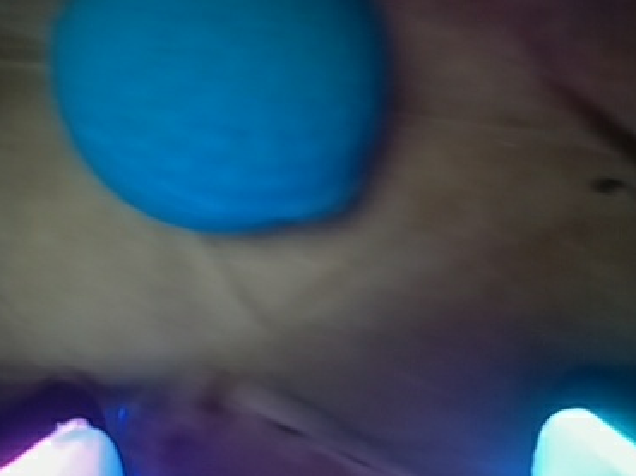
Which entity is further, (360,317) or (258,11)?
(360,317)

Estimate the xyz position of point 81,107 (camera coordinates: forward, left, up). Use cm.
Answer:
(6.3, 2.7, 1.5)

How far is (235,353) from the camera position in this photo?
0.078 meters

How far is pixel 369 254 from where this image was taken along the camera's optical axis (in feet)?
0.271

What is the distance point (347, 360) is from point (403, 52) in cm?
4.7

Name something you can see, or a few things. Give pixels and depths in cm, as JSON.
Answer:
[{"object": "blue ball", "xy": [218, 62], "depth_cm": 6.0}]

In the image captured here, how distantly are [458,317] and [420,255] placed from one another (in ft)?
0.033

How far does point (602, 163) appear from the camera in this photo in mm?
87

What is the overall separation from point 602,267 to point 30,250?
0.083 meters

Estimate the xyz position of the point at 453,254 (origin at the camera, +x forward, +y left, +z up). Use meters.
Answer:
(0.083, -0.020, -0.002)

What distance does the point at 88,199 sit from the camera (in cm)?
8.3

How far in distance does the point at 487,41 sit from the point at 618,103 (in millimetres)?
21

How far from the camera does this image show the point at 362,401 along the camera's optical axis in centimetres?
7.6

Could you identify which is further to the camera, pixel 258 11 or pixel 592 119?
pixel 592 119

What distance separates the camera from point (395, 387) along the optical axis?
0.077 m

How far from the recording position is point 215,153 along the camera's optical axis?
62 millimetres

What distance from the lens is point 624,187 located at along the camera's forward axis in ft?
0.281

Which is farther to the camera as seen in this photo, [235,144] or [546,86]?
[546,86]
